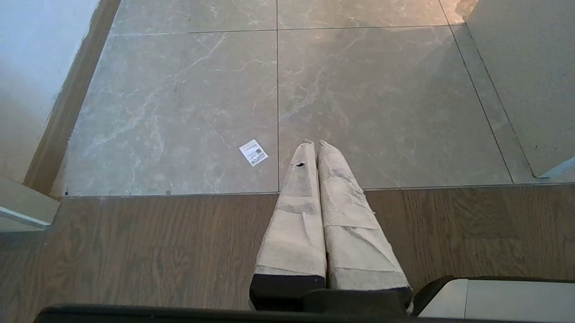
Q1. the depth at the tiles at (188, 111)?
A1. 86.6 cm

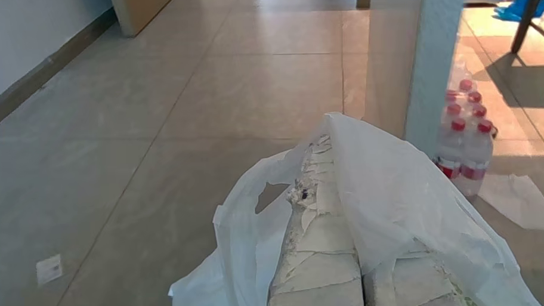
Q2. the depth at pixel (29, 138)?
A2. 136.6 cm

